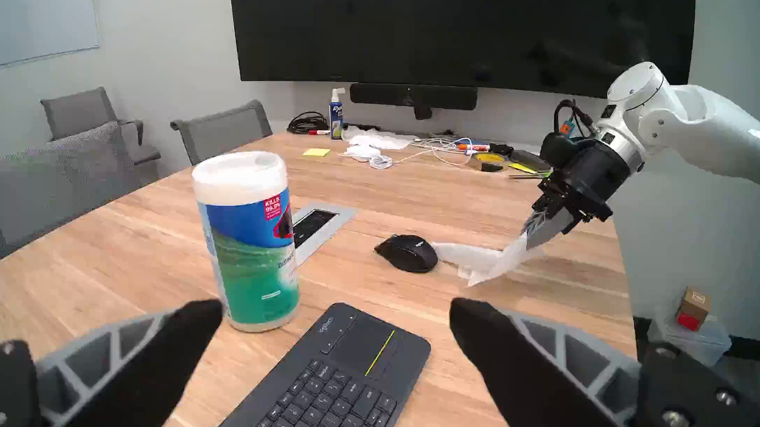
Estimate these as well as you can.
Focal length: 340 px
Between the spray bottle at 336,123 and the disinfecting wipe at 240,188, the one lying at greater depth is the spray bottle.
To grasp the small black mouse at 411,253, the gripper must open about 82 millimetres.
